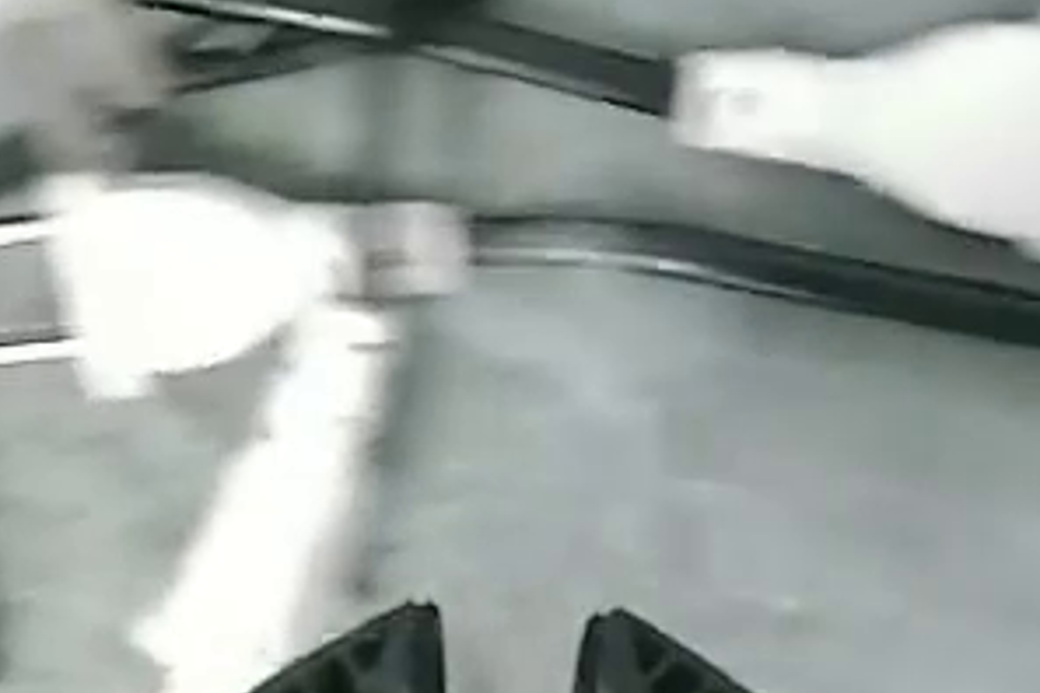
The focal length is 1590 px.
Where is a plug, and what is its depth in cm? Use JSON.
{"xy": [985, 127], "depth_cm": 16.2}
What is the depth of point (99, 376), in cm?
18.6
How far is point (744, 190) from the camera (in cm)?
17.3
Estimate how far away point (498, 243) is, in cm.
17.7
